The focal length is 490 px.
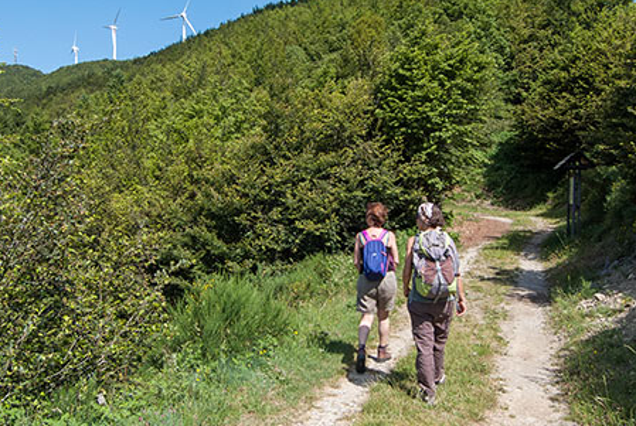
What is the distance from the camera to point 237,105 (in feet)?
140

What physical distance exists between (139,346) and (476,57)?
70.4 ft

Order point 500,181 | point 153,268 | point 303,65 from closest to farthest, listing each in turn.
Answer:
point 153,268 → point 500,181 → point 303,65

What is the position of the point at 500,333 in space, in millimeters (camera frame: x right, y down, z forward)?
(3085, 2010, 8590)

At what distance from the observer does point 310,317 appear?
8518 mm

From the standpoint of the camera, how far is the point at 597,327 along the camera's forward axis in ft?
26.6

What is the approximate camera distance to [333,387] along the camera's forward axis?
5911mm

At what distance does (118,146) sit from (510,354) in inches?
1561

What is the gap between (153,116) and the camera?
2044 inches

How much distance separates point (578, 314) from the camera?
898 centimetres

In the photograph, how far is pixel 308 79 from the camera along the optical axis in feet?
168

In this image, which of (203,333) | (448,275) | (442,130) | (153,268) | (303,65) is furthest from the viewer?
(303,65)

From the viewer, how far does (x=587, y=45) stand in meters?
28.6

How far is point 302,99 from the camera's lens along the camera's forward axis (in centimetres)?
1775

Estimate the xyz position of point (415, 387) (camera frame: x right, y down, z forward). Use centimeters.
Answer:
(111, 197, 581)

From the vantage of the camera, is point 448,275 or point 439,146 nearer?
point 448,275

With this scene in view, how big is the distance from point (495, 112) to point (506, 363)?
35.2 m

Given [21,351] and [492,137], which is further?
[492,137]

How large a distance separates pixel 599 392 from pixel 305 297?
20.6 feet

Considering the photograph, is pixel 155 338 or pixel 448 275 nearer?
pixel 448 275

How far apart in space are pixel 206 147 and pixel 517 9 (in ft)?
178

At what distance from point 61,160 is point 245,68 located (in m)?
58.3

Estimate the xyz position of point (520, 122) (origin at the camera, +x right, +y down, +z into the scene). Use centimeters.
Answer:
(1313, -596, 3206)
